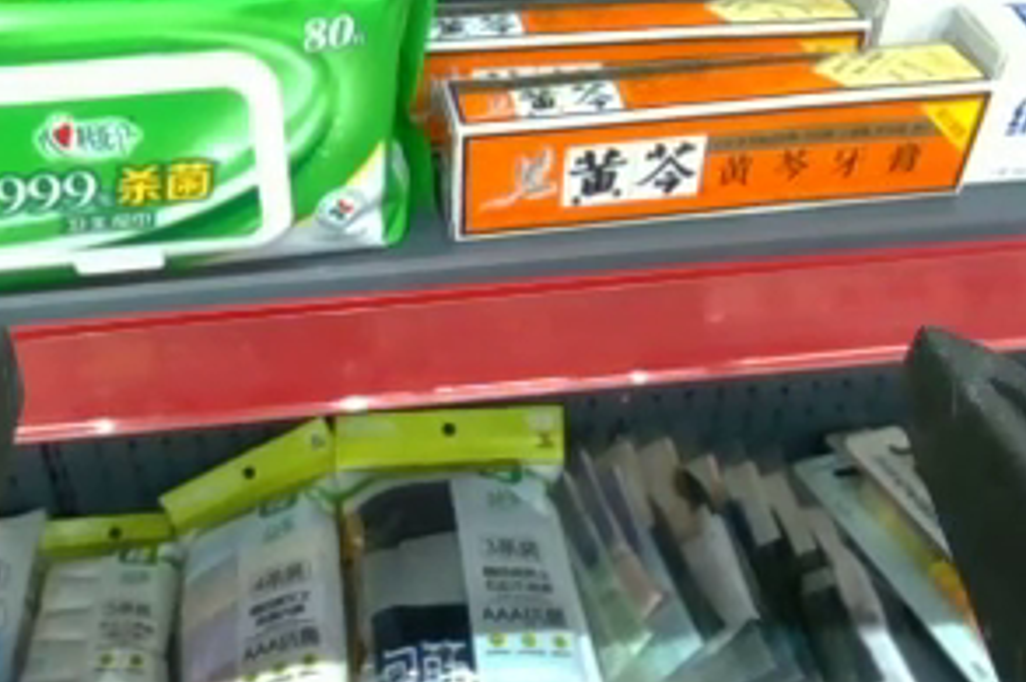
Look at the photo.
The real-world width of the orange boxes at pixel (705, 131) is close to 5 cm.
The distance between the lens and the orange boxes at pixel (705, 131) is 41 cm.
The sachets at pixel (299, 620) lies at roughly 79 cm from the camera.
